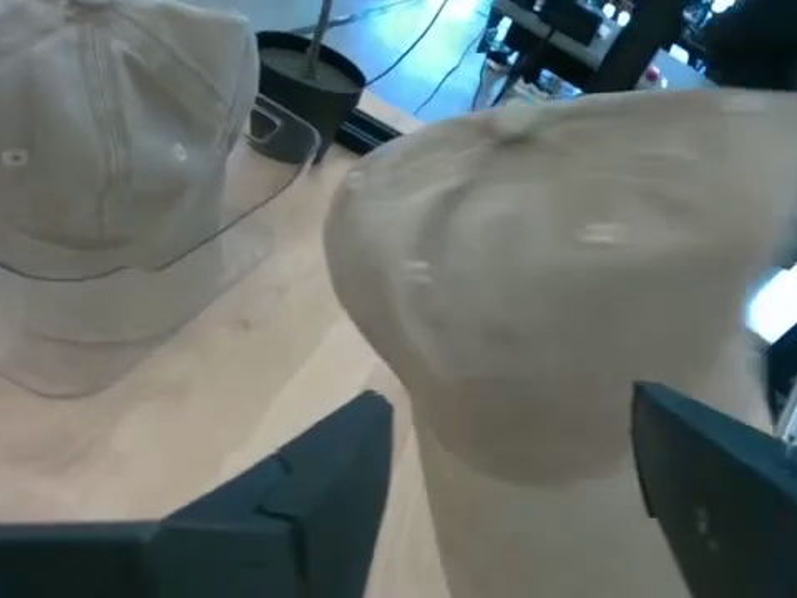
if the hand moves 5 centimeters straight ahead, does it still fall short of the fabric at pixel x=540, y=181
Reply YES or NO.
YES
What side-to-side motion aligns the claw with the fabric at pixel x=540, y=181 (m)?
right by 0.015 meters
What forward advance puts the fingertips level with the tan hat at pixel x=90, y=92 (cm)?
around 13.4 centimeters
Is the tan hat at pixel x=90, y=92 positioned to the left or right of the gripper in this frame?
left
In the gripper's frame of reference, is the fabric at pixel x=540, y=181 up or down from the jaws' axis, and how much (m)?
up by 0.035 meters
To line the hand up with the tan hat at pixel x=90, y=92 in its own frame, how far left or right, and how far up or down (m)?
left by 0.159 meters, then up by 0.063 meters
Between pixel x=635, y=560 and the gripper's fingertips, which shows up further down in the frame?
pixel x=635, y=560
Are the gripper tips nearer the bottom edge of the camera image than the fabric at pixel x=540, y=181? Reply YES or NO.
YES
